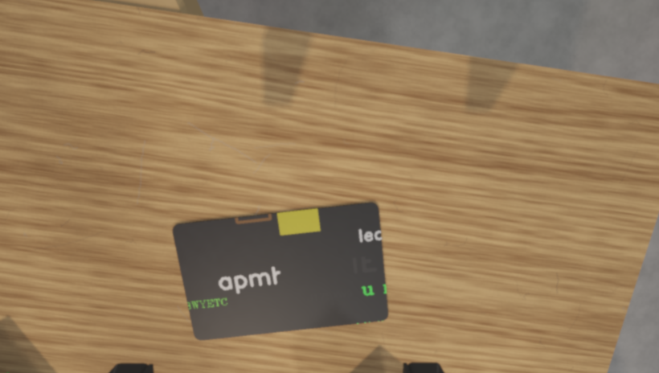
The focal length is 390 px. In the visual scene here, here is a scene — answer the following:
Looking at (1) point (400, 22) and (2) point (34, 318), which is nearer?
(2) point (34, 318)

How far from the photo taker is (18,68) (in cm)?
14.9

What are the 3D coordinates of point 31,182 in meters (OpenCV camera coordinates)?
(-0.120, -0.001, 0.158)

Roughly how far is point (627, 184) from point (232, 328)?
177 millimetres

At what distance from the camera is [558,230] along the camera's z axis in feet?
0.53

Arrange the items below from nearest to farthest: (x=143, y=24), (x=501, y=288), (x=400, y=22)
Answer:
(x=143, y=24)
(x=501, y=288)
(x=400, y=22)

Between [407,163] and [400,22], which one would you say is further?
[400,22]

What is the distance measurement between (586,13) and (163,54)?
0.88 meters

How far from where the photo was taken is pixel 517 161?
15.7cm

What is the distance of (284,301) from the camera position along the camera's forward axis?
168 millimetres

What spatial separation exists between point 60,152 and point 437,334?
17.5 centimetres

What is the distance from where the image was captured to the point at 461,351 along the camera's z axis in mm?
174

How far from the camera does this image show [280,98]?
151 millimetres

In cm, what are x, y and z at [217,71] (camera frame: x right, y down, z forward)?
(-4.3, -4.4, 14.9)

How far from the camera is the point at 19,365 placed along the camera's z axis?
175 mm

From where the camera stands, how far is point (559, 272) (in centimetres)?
16.6

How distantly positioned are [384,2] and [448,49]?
0.15 metres
